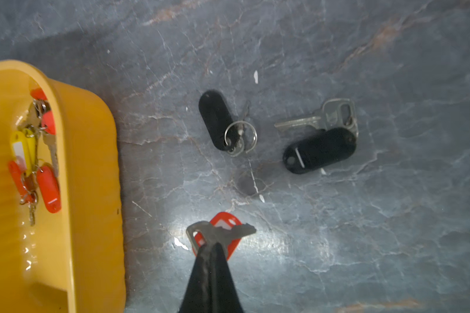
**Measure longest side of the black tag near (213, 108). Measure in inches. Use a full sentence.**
Taking its longest dimension, the black tag near (213, 108) measures about 1.9 in.

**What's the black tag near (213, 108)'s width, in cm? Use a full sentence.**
The width across the black tag near (213, 108) works out to 2.2 cm.

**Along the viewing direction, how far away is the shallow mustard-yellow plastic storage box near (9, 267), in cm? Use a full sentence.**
The shallow mustard-yellow plastic storage box near (9, 267) is at a depth of 21.6 cm.

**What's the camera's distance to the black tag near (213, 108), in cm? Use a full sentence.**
The black tag near (213, 108) has a depth from the camera of 16.2 cm.

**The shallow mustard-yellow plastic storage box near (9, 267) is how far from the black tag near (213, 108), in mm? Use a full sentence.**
As the crow flies, the black tag near (213, 108) to the shallow mustard-yellow plastic storage box near (9, 267) is 276 mm.

